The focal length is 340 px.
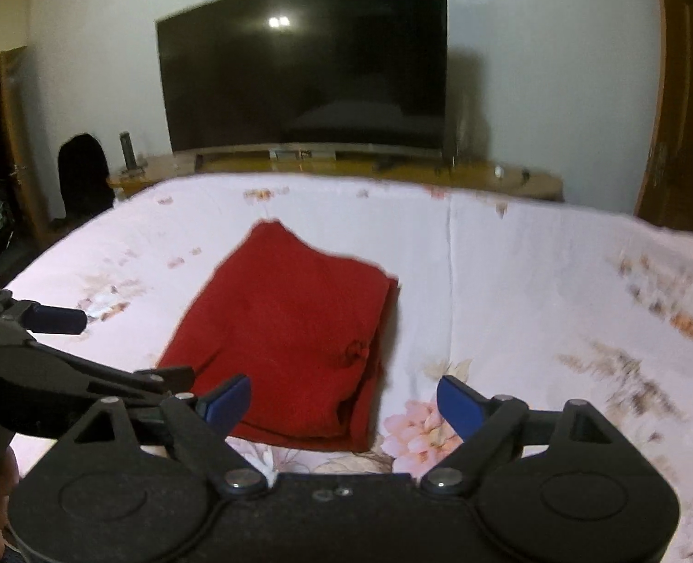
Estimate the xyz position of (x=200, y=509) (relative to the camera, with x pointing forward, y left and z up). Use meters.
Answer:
(0.043, 0.024, -0.037)

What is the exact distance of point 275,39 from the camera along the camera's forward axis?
0.959m

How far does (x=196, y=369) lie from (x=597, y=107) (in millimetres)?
1520

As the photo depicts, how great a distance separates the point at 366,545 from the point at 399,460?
236 millimetres

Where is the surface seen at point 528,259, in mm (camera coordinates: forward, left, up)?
(503, -296, 39)

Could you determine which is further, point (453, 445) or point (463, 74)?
point (463, 74)

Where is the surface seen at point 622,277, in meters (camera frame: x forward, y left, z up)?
(0.453, -0.480, 0.014)

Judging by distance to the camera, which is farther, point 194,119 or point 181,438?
point 194,119

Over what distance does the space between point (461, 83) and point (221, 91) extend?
91.6cm

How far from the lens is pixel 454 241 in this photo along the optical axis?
54.7 cm

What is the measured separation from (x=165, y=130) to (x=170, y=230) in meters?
1.315

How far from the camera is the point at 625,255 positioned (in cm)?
50.9

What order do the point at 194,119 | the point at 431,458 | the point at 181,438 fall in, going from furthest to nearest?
the point at 194,119 → the point at 431,458 → the point at 181,438

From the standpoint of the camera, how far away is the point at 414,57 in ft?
2.951

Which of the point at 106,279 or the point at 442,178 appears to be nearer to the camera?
the point at 106,279

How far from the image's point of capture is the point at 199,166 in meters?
1.312

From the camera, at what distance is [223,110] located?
1162 millimetres

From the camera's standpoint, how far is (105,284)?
45.4cm

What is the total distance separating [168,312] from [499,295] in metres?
0.437

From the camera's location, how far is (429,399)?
11.78 inches

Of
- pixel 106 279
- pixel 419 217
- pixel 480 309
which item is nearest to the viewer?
pixel 480 309

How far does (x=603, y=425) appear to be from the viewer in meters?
0.065

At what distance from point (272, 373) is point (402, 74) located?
3.359 ft
